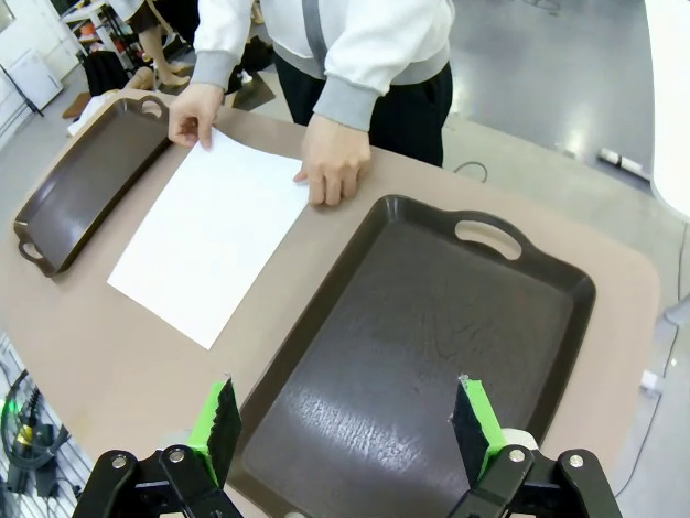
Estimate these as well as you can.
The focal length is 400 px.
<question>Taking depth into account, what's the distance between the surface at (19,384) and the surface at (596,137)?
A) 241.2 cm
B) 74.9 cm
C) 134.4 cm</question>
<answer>A</answer>
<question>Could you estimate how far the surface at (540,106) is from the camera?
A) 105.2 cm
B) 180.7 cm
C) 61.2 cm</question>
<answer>B</answer>
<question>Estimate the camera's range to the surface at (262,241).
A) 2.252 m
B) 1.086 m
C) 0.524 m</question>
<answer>C</answer>
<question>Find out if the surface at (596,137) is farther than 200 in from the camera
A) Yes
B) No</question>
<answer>B</answer>
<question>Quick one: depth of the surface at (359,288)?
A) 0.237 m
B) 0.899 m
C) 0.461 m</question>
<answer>C</answer>
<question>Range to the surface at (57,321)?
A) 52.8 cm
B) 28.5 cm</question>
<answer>A</answer>
